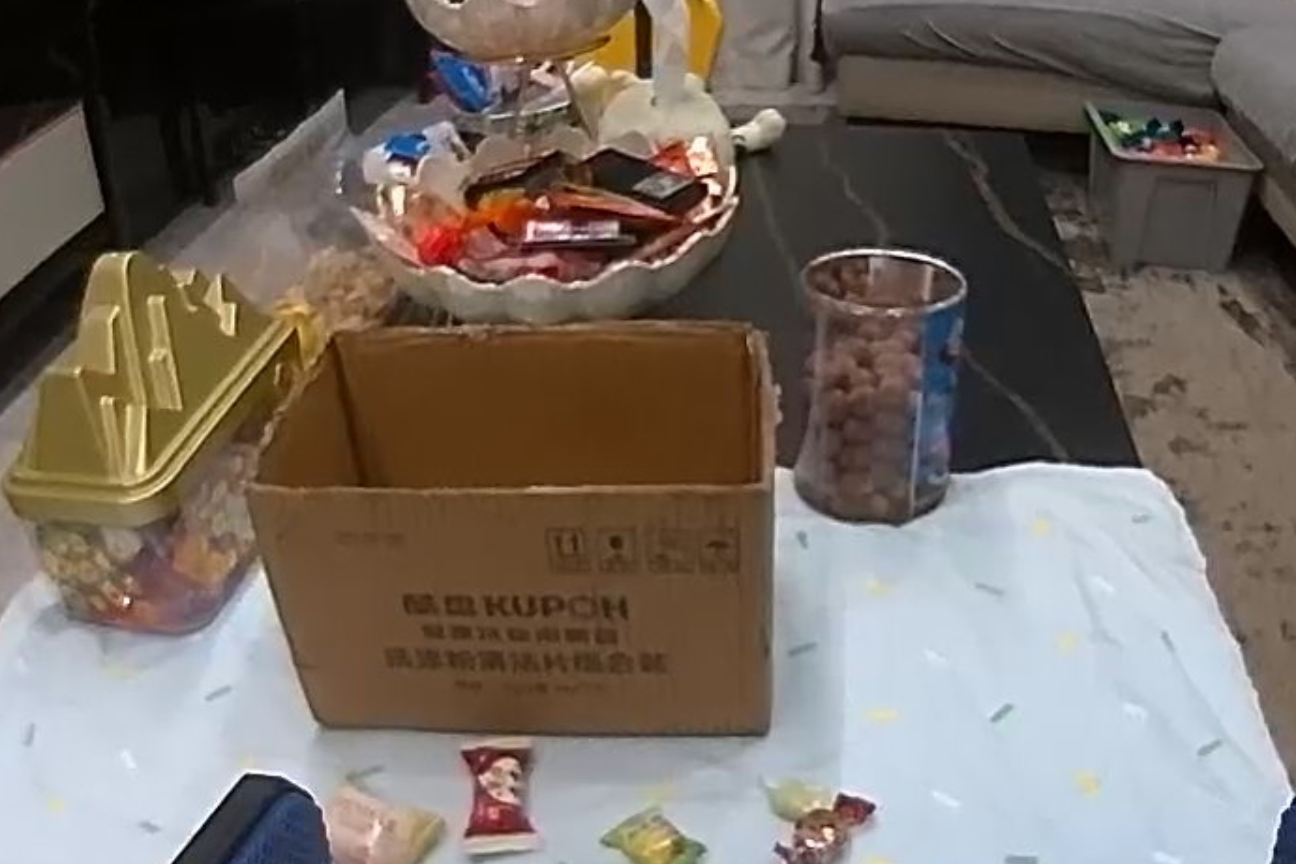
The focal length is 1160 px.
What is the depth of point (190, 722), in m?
0.539
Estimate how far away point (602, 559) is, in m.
0.482
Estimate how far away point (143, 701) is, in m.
0.547
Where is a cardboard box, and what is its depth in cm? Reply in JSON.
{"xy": [507, 523], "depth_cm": 46.9}
